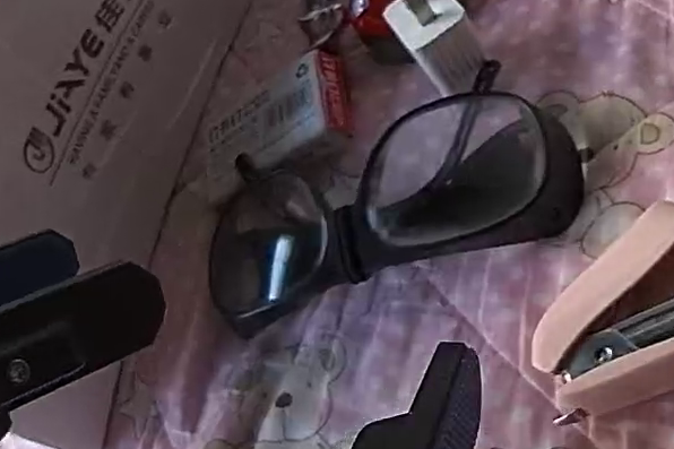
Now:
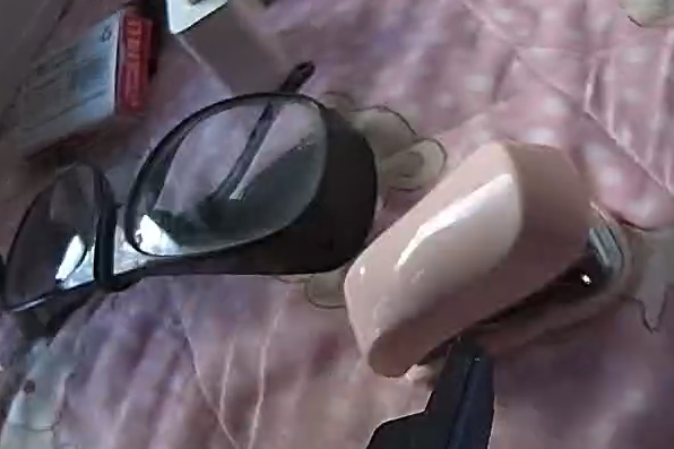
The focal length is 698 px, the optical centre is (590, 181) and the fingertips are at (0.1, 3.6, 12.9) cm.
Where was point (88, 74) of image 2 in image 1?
[291, 105]
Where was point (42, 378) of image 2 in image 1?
[298, 390]
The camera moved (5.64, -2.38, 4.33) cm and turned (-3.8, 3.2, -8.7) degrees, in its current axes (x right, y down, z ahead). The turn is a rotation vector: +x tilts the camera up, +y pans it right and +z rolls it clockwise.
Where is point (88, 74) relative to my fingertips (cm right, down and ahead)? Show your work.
Same point in image 1: (291, 105)
Lens distortion: too large to triangulate
Depth by eye ≈ 19.4 cm
Right of the camera ≈ -17.4 cm
Down from the camera ≈ -3.7 cm
Offset = (right, down, depth) − fingertips = (-17.4, -3.7, 19.4) − (0.1, 3.6, 12.9) = (-17.5, -7.3, 6.5) cm
Is that point where the fingertips would close? no
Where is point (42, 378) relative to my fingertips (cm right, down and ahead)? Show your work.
Same point in image 1: (298, 390)
Lens distortion: too large to triangulate
Depth by eye ≈ 16.4 cm
Right of the camera ≈ -17.4 cm
Down from the camera ≈ 6.2 cm
Offset = (right, down, depth) − fingertips = (-17.4, 6.2, 16.4) − (0.1, 3.6, 12.9) = (-17.5, 2.6, 3.5) cm
Is that point where the fingertips would close? no
